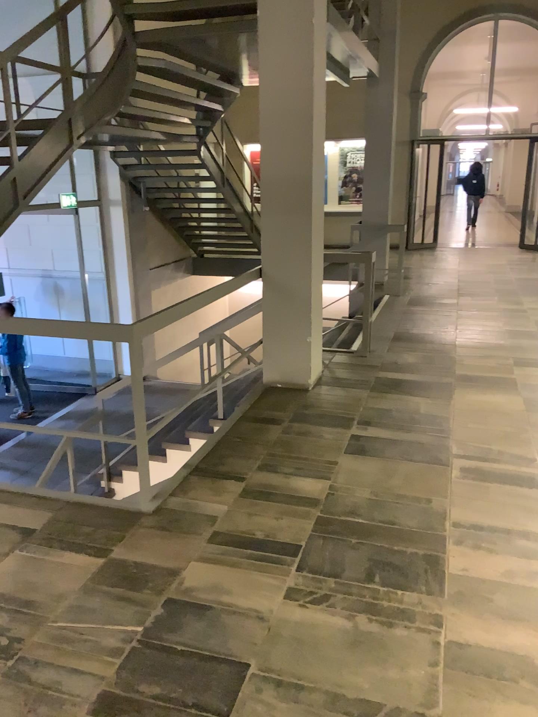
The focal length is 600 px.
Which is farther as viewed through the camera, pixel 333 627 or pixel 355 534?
pixel 355 534

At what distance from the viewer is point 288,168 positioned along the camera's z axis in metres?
4.03

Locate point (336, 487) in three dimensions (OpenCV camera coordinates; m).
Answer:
(0.35, 0.69, 3.01)

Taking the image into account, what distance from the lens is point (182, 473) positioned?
3.06 m

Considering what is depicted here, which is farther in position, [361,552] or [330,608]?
[361,552]

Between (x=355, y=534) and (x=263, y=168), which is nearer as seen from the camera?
(x=355, y=534)

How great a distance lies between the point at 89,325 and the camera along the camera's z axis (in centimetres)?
277

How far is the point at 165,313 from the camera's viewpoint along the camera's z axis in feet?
9.63

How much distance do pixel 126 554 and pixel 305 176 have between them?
9.00ft

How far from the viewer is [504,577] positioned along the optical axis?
231cm

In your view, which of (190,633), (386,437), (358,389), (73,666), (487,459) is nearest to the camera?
(73,666)

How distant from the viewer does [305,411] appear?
396 centimetres

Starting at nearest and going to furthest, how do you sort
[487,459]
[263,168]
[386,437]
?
[487,459] → [386,437] → [263,168]

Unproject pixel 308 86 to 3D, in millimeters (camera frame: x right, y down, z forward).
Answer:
(268, -1754, 3959)

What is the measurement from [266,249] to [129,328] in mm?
1696

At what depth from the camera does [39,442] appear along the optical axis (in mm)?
3322

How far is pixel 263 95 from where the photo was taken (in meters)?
3.89

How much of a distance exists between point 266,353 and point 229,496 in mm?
1614

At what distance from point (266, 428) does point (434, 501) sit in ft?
3.94

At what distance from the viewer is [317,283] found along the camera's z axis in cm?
434

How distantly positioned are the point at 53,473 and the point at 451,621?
204 cm

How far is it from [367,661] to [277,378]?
265cm

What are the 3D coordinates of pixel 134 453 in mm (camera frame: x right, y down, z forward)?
(-670, 519, 2996)
